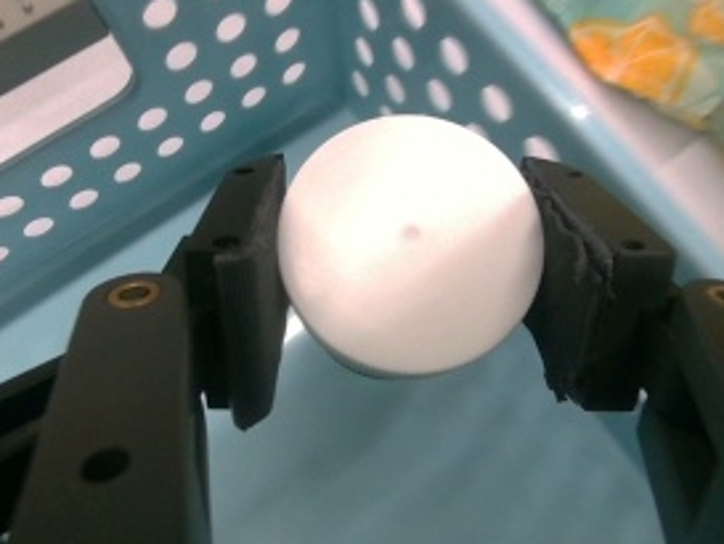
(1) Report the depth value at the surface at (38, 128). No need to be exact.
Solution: Roughly 0.15m.
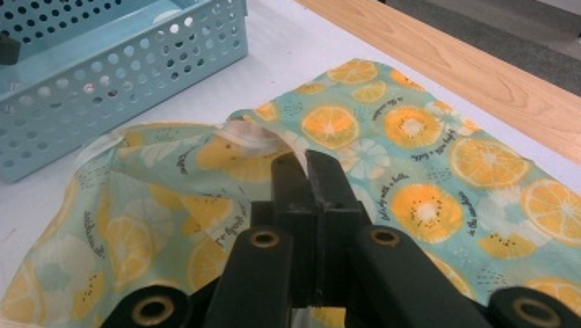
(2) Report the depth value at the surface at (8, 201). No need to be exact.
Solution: Roughly 0.29m.
